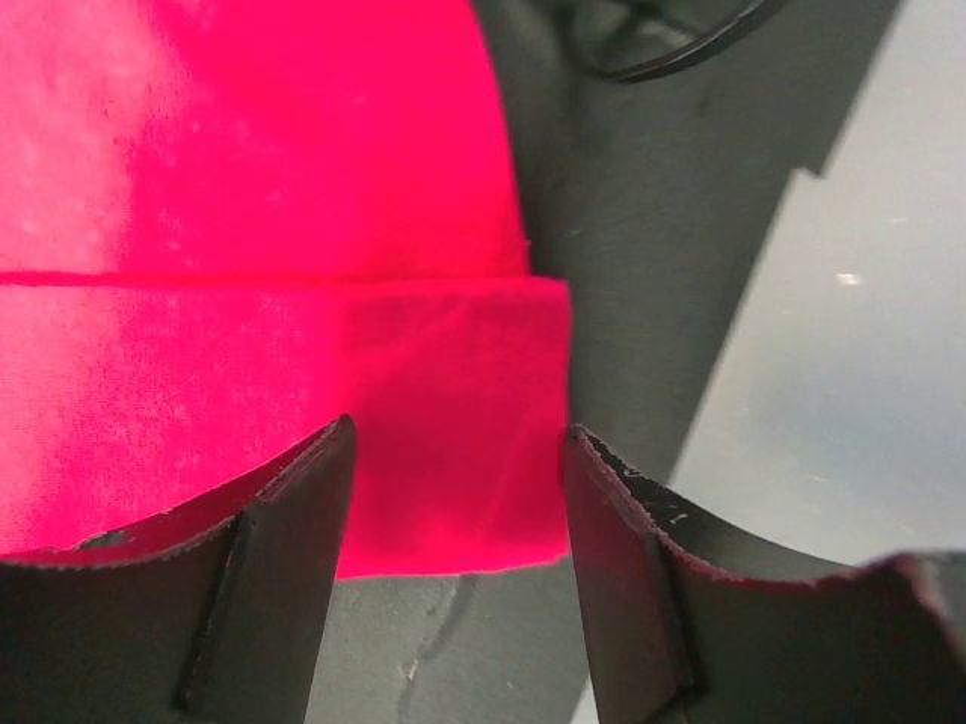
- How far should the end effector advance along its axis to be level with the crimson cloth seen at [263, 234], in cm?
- 3.5 centimeters
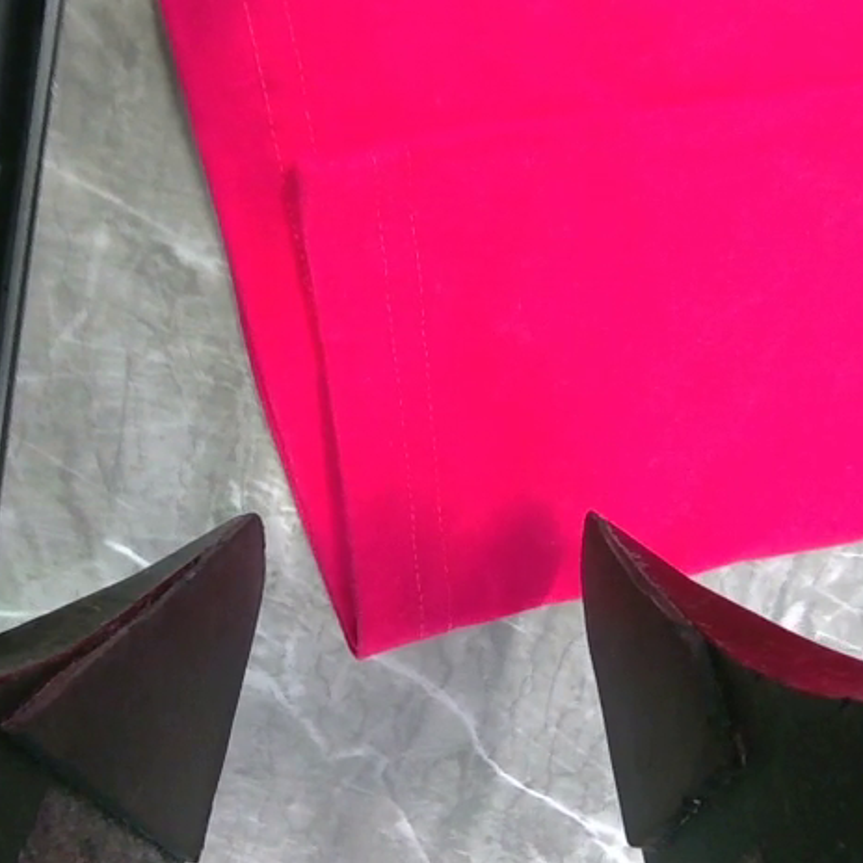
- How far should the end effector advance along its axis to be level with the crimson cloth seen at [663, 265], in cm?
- 4.8 centimeters
